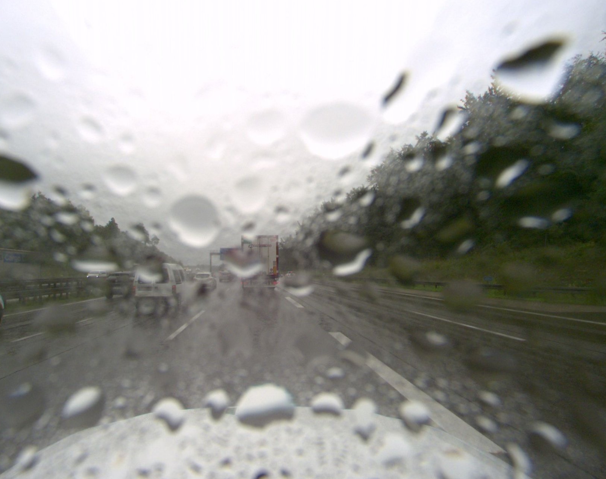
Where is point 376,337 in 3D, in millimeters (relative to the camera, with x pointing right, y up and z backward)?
(1586, -2185, -8343)

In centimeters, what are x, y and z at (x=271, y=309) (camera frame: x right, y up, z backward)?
(-236, -482, -2505)

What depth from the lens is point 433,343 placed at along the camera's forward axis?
782 cm

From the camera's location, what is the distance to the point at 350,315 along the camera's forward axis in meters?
12.4

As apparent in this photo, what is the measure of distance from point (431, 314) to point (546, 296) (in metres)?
10.9

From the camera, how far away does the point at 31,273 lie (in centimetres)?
3796

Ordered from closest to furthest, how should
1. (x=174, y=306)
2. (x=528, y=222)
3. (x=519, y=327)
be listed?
(x=519, y=327) → (x=174, y=306) → (x=528, y=222)

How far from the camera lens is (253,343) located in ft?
79.9

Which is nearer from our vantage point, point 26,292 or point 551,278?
point 26,292

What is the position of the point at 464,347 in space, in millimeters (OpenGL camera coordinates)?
(3021, -2068, -7369)

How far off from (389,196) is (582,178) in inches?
1405

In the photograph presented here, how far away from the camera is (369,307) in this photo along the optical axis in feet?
50.0

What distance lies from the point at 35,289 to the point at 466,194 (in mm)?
37181

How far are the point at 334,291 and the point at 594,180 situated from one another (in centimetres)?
1908

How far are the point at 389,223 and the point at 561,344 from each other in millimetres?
56178

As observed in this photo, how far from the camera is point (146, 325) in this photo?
1301 cm

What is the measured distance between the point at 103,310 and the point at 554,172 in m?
31.0

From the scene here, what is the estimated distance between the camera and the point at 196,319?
11.1 m

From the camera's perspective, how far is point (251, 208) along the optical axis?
25.2 m

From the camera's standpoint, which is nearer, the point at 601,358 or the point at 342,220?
the point at 601,358

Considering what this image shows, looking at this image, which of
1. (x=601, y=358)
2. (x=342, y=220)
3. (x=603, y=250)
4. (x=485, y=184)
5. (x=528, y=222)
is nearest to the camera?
(x=601, y=358)

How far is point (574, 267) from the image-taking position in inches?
841

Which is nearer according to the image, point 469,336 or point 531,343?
point 531,343
